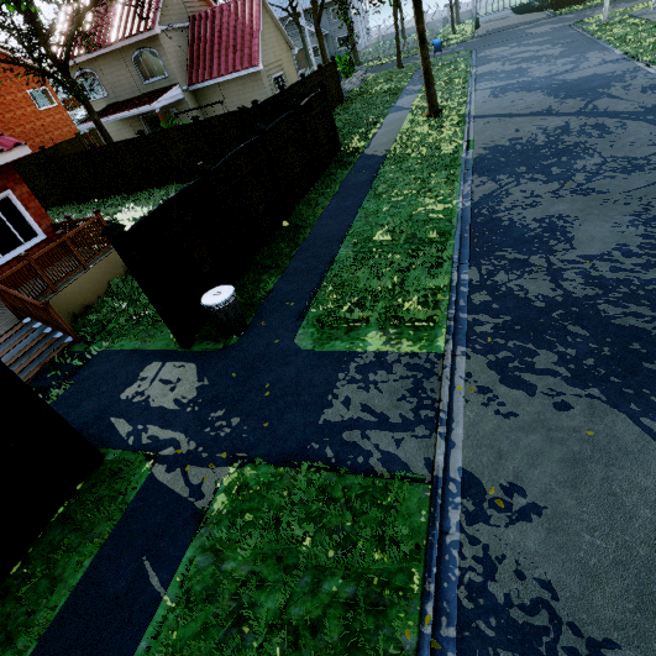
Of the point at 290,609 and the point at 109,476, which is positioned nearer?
the point at 290,609

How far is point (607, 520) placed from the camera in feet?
12.3

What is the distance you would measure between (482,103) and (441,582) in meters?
20.1

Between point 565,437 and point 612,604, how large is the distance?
1.75 meters

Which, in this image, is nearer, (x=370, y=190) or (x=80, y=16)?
(x=370, y=190)

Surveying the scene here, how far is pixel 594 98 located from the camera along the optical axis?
14.4 metres

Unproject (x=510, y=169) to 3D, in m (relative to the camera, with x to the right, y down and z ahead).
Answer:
(5.27, -4.52, 11.28)

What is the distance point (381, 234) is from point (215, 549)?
7.84m

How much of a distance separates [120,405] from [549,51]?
29.6 m

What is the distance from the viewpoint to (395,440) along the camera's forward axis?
204 inches

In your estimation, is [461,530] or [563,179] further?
[563,179]

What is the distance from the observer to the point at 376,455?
16.6 feet

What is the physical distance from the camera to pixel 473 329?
6.51 metres

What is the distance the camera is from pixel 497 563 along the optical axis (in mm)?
3741

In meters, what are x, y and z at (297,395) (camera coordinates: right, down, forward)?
(-0.47, 1.09, 6.25)

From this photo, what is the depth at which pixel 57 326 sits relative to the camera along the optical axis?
30.7ft

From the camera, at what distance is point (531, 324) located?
6.19m

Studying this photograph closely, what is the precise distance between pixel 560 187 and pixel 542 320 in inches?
209

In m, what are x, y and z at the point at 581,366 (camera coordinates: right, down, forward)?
(3.52, 0.54, 5.28)

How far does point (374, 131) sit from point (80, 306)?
14322 mm

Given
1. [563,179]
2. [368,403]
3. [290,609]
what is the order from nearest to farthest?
[290,609], [368,403], [563,179]

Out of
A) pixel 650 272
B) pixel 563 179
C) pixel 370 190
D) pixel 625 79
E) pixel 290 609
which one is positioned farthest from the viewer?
pixel 625 79

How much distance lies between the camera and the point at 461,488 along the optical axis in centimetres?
446
